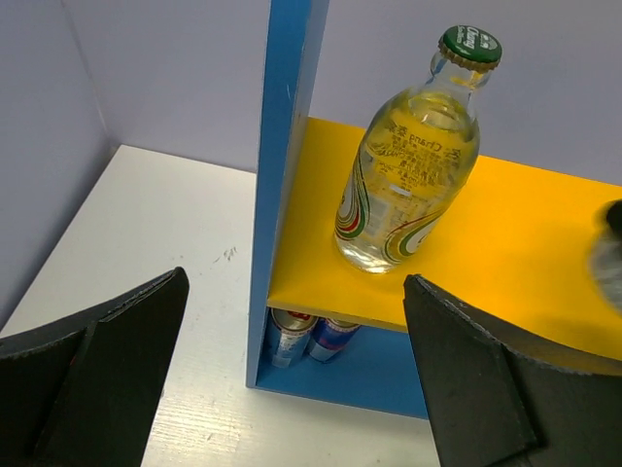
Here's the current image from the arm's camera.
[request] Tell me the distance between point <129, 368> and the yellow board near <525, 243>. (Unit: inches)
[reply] Around 13.0 in, point to point.
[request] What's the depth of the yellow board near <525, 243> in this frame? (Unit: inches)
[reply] The yellow board near <525, 243> sits about 13.0 in away.
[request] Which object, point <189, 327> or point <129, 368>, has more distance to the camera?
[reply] It would be point <189, 327>.
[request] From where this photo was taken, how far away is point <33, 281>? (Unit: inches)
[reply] About 20.6 in from the camera.
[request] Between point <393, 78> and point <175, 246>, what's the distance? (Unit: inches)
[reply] Looks like 15.6 in.
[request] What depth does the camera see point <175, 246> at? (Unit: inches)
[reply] Its depth is about 22.9 in.
